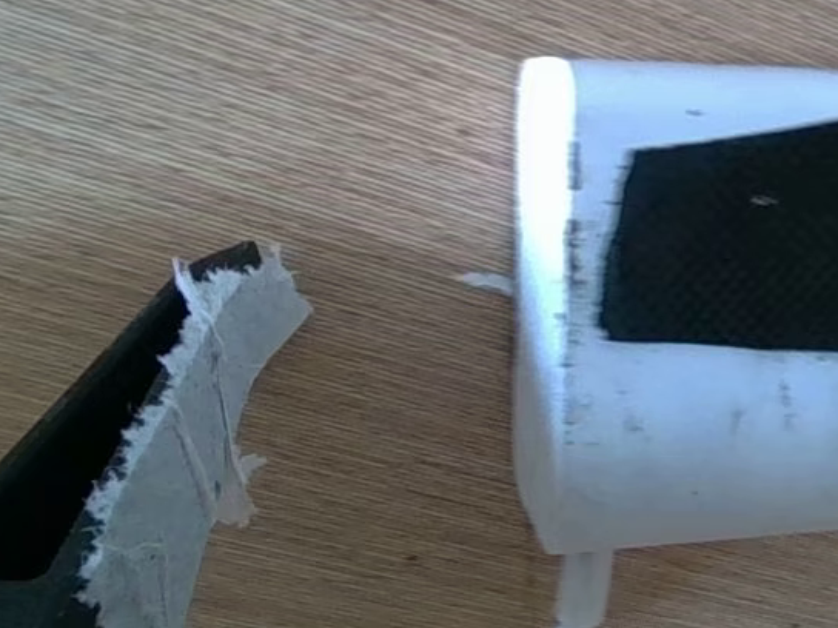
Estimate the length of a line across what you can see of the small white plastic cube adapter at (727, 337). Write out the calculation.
Real span: about 5.8 cm
Edge pixels: (726, 537), (729, 66)
Span in pixels = sqrt((729 - 726)^2 + (537 - 66)^2) = 471 px
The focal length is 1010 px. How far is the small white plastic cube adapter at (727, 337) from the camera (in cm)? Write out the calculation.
Distance = focal length * real span / span in pixels = 1010 * 5.8 / 471 = 12.4 cm
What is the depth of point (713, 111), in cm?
11.5
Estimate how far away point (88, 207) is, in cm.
13.1
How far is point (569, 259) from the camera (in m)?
0.12
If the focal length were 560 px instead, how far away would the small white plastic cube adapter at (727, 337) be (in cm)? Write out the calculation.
Distance = focal length * real span / span in pixels = 560 * 5.8 / 471 = 6.9 cm
